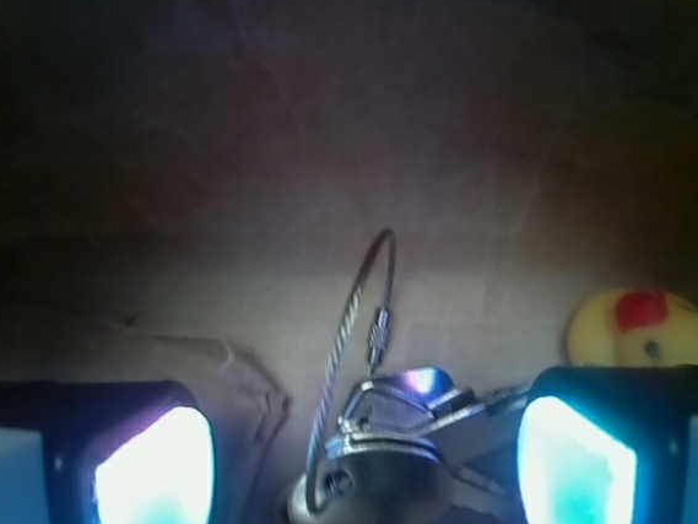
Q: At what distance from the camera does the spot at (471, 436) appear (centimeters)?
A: 8.4
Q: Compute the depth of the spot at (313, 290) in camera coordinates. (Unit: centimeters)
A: 9.5
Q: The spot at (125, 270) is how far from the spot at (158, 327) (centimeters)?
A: 1.6
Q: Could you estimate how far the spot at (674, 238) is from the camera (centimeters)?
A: 9.4
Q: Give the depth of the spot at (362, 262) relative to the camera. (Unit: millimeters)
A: 96
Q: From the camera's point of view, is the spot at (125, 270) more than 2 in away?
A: yes
